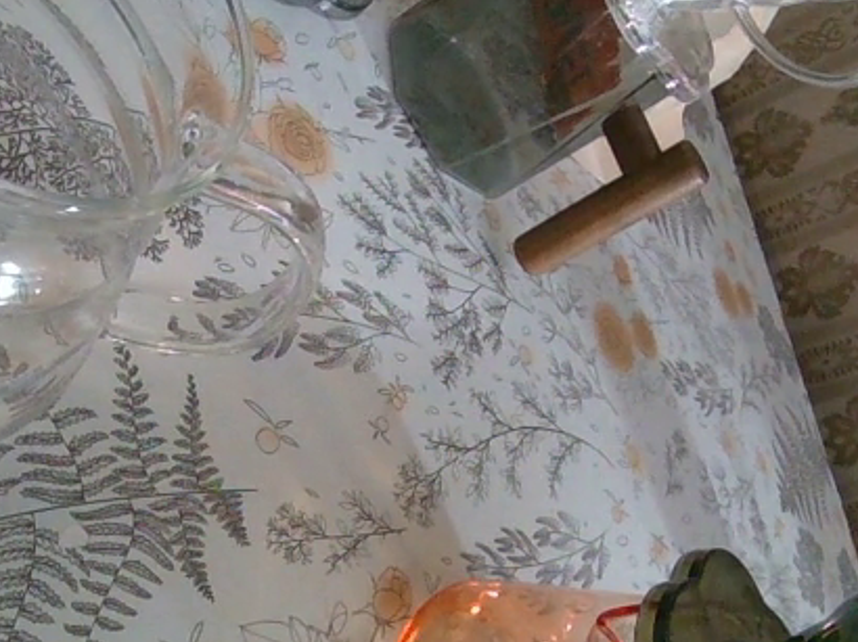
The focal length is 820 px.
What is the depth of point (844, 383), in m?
0.72
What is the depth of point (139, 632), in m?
0.19
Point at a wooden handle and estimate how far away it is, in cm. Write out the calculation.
Pixel: (674, 174)
Endpoints: (518, 261), (700, 158)
Size in pixels = √((700 − 518)² + (261 − 158)²) = 209 px
True size ≈ 8.0 cm
Distance = focal length × true size ÷ size in pixels = 820 × 8.0 ÷ 209 = 31.4 cm
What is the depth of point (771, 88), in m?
0.76
